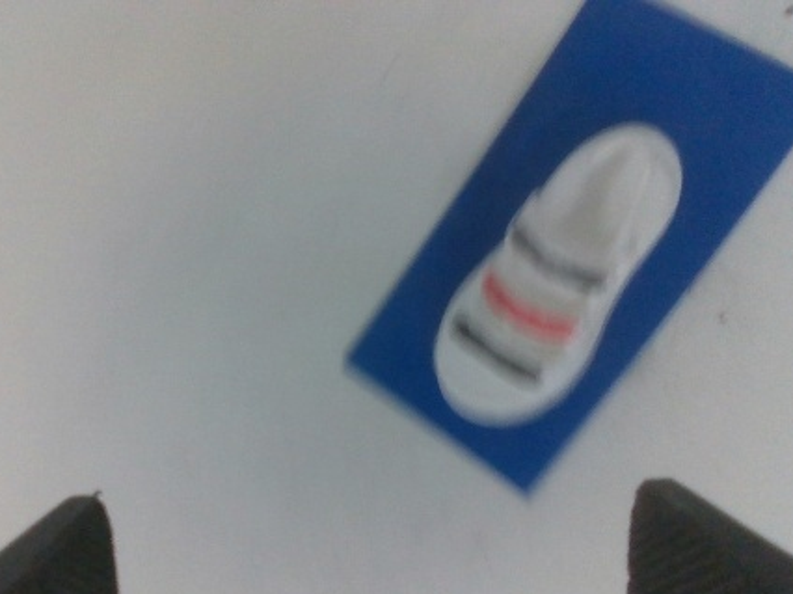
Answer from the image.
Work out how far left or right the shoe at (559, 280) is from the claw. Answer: 7.2 centimetres to the right, roughly.
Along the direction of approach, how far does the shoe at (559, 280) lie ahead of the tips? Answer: Close to 18.5 centimetres.
